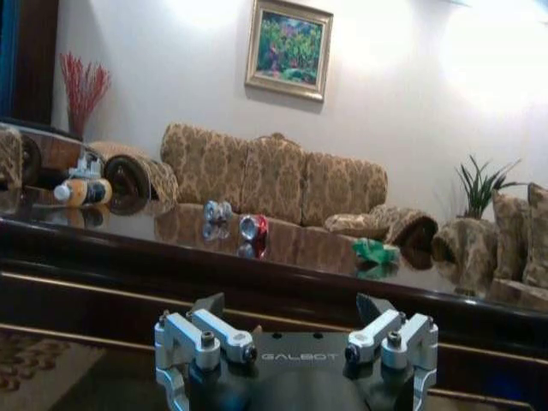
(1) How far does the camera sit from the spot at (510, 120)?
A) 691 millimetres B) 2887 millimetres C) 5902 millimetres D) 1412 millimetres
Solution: B) 2887 millimetres
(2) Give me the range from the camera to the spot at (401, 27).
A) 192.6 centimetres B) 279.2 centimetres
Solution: B) 279.2 centimetres
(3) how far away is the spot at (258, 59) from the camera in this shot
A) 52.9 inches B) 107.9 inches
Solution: B) 107.9 inches
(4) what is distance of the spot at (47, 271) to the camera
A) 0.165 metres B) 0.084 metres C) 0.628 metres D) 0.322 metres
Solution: C) 0.628 metres
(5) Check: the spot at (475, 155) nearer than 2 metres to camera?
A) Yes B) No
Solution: B) No
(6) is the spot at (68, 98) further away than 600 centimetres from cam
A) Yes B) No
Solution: B) No
